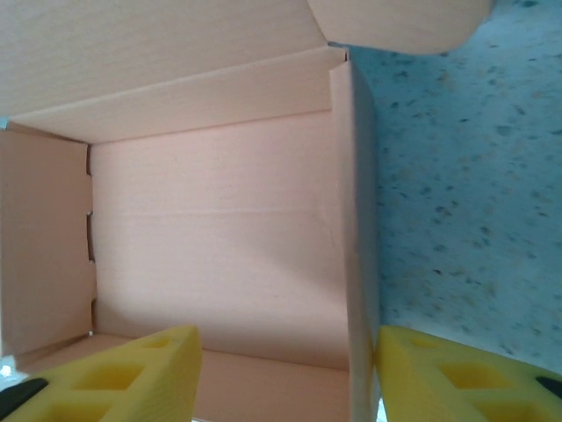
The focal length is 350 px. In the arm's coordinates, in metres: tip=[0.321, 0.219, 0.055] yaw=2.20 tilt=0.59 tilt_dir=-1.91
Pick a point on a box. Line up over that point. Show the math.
Box: pixel (198, 188)
Spot straight below the gripper: (326, 304)
Error right in the picture ~ -0.059 m
Error up in the picture ~ 0.049 m
Picture right, in the arm's axes = (cos(yaw), sin(yaw)) = (cos(2.20), sin(2.20)) = (-0.589, 0.808)
Picture up, in the arm's axes = (-sin(yaw), cos(yaw)) = (-0.808, -0.589)
Move = error right * picture right + error up * picture up = -0.059 * (-0.589, 0.808) + 0.049 * (-0.808, -0.589) = (-0.005, -0.077) m
Goal = tip + move = (0.321, 0.219) + (-0.005, -0.077) = (0.316, 0.142) m
Distance to move = sqrt((-0.005)**2 + (-0.077)**2) = 0.077 m
Lined up before moving (within 0.02 m)? 0.077 >= 0.02, so no
